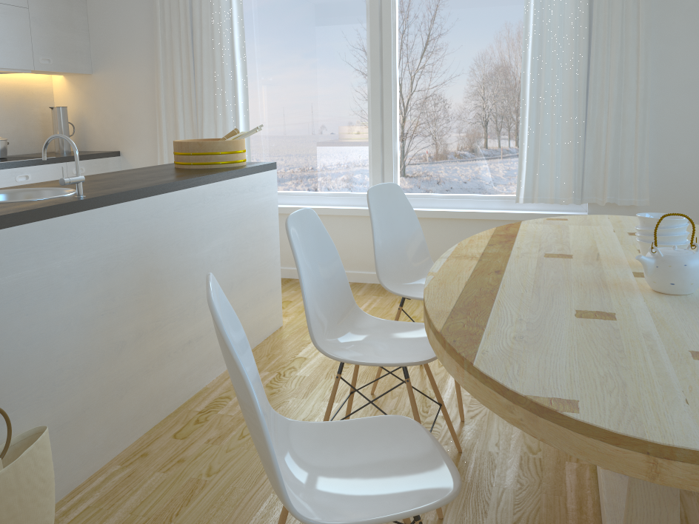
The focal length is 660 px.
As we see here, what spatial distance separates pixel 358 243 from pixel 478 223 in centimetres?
87

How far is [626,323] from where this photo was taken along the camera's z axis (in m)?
1.51

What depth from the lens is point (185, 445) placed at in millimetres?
2501

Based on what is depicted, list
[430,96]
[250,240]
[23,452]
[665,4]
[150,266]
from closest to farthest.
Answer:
1. [23,452]
2. [150,266]
3. [250,240]
4. [665,4]
5. [430,96]

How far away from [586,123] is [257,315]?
2.31 meters

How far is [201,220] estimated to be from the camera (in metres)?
2.90

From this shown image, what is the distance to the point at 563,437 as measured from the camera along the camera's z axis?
3.59 ft

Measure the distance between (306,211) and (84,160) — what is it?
3152mm

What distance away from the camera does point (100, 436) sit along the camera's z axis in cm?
235

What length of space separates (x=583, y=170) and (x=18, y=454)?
3389 mm

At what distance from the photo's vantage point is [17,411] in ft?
6.48

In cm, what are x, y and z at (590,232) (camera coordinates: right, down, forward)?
(95, -12, 258)

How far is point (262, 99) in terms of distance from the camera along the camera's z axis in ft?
15.6

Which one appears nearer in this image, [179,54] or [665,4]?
[665,4]

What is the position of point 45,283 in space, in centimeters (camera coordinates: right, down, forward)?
(-94, 7, 204)

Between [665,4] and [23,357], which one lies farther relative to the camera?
[665,4]

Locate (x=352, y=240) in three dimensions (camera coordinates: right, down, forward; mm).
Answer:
(18, -152, 4696)

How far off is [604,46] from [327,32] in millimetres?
1836

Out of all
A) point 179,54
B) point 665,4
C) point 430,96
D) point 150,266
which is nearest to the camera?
point 150,266

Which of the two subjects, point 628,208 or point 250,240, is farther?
point 628,208

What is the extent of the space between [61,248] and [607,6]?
332cm

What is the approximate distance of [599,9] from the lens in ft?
12.5

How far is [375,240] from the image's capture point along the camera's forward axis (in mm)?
2760
